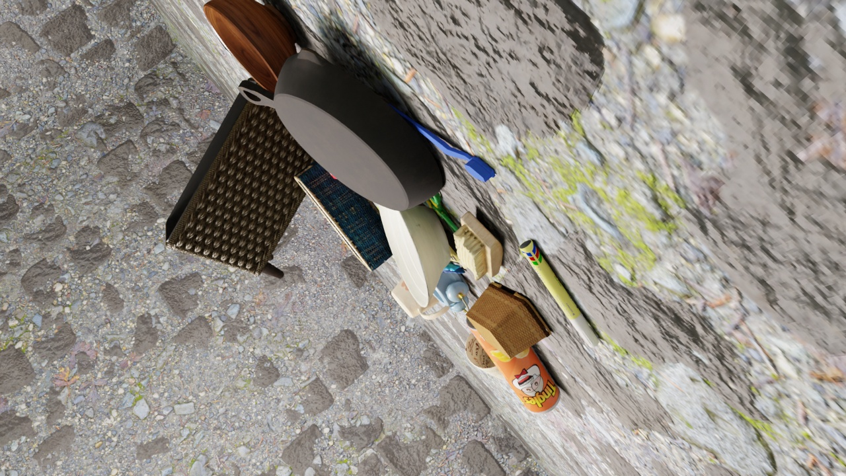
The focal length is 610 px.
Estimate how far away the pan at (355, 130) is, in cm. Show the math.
Edges: (282, 68), (427, 200)
Actual size parallel to the image plane ≈ 23.9 cm
Size in pixels = √((427 − 282)² + (200 − 68)²) = 196 px
Distance = focal length × actual size / size in pixels = 610 × 23.9 / 196 = 74.4 cm
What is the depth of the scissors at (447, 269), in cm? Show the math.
Edges: (389, 262), (465, 270)
Actual size parallel to the image plane ≈ 12.0 cm
Size in pixels = √((465 − 389)² + (270 − 262)²) = 76 px
Distance = focal length × actual size / size in pixels = 610 × 12.0 / 76 = 96.3 cm
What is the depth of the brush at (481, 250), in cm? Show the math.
Edges: (457, 229), (498, 272)
Actual size parallel to the image plane ≈ 6.8 cm
Size in pixels = √((498 − 457)² + (272 − 229)²) = 59 px
Distance = focal length × actual size / size in pixels = 610 × 6.8 / 59 = 70.3 cm
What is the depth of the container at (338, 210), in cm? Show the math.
Edges: (312, 164), (387, 259)
Actual size parallel to the image plane ≈ 20.0 cm
Size in pixels = √((387 − 312)² + (259 − 164)²) = 121 px
Distance = focal length × actual size / size in pixels = 610 × 20.0 / 121 = 100.8 cm
